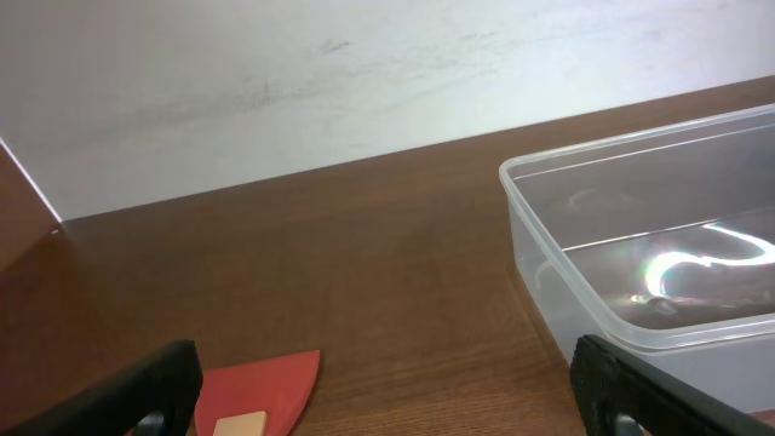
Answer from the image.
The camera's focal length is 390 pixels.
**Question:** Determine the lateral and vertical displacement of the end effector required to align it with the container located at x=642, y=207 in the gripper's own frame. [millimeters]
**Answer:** Go 219 mm right and 67 mm down.

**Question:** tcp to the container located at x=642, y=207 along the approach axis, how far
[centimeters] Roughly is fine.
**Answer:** Still 24 cm.

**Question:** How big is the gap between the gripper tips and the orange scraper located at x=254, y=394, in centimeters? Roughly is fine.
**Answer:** It measures 23 cm.

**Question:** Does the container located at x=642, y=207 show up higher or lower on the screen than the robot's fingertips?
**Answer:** The container located at x=642, y=207 is higher in the shot.

